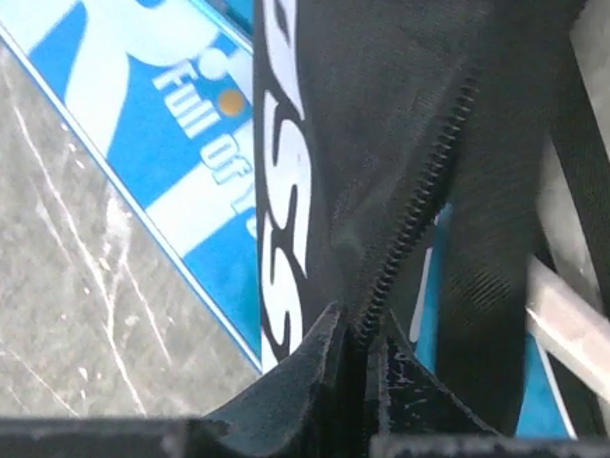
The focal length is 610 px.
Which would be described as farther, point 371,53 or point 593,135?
point 593,135

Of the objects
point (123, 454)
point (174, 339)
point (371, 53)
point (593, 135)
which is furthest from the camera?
point (174, 339)

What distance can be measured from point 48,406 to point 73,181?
0.14 meters

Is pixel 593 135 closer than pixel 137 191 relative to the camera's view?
Yes

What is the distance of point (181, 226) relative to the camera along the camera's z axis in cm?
29.2

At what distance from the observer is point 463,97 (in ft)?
0.35

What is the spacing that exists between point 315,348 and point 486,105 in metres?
0.05

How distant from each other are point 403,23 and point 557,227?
0.16m

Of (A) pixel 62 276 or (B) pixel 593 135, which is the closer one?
(B) pixel 593 135

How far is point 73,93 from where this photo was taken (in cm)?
29.3

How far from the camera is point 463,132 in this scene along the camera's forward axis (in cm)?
10.9

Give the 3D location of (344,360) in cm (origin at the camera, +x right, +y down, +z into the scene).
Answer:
(0.7, 2.3, 10.6)

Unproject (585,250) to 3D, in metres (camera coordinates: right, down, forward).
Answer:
(0.121, 0.009, 0.246)

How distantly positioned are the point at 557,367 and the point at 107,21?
25.0cm

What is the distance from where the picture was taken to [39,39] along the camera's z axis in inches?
11.56

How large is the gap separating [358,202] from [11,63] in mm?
256

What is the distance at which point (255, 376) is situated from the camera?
12.42 inches

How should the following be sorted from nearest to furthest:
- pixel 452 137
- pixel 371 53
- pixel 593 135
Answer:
pixel 452 137 < pixel 371 53 < pixel 593 135

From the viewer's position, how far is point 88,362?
0.35 meters

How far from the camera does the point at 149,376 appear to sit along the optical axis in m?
0.34

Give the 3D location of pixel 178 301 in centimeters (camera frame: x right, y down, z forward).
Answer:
(-6.3, 3.8, 32.1)

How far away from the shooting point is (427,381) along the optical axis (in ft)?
0.30
